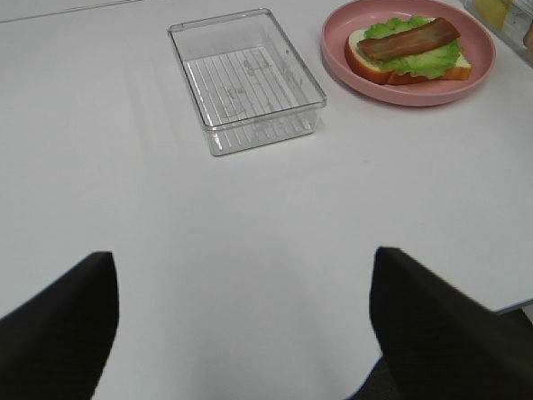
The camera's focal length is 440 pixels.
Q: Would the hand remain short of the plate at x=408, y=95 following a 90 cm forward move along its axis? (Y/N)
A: N
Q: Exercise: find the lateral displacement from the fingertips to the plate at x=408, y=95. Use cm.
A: 19.1 cm right
